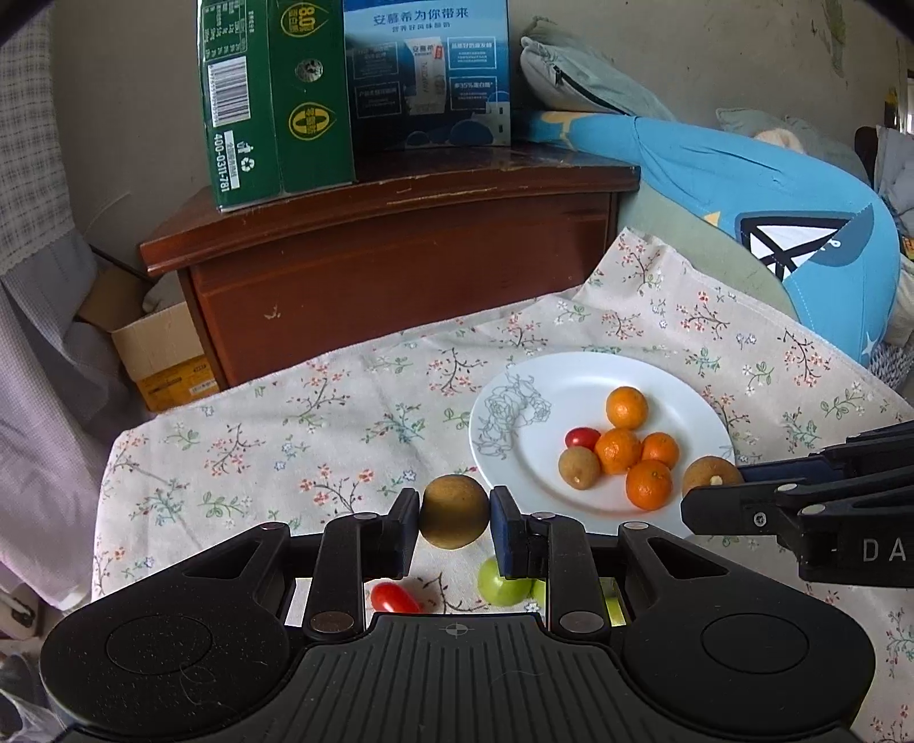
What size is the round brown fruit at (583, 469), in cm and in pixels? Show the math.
Actual size ≈ 2.9 cm
Opposite edges: (561, 454), (597, 479)
Size in the image = √((597 − 561)² + (479 − 454)²) = 44 px
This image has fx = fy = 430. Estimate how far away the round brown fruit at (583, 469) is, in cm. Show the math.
Depth = focal length × actual size ÷ size in the image = 430 × 2.9 ÷ 44 = 28.3 cm
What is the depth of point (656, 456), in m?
0.266
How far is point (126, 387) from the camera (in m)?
0.426
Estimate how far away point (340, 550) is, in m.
0.087
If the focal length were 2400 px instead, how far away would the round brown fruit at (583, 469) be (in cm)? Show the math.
Depth = focal length × actual size ÷ size in the image = 2400 × 2.9 ÷ 44 = 158.2 cm
